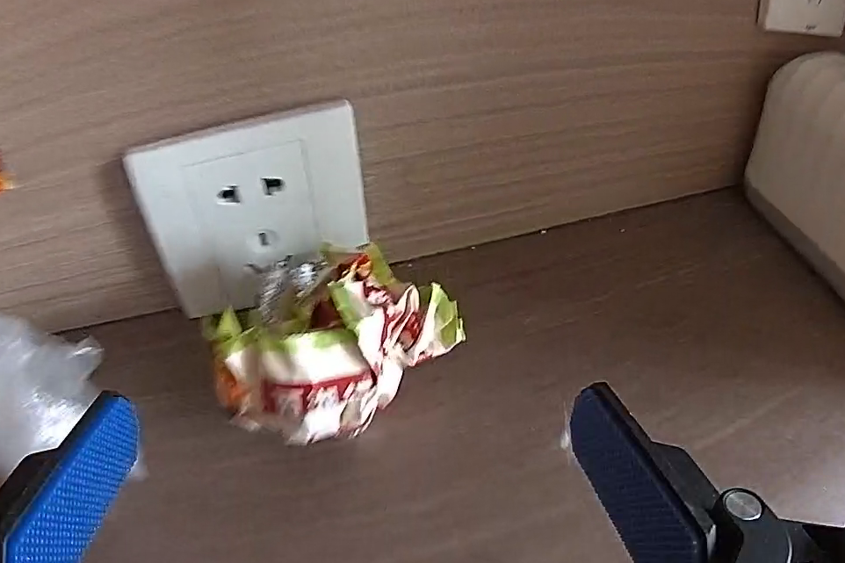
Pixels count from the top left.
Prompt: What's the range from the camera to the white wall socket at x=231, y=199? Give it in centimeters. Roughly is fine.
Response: It's roughly 20 centimeters from the lens.

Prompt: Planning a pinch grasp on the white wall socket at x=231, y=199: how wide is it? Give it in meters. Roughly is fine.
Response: It's about 0.09 meters across.

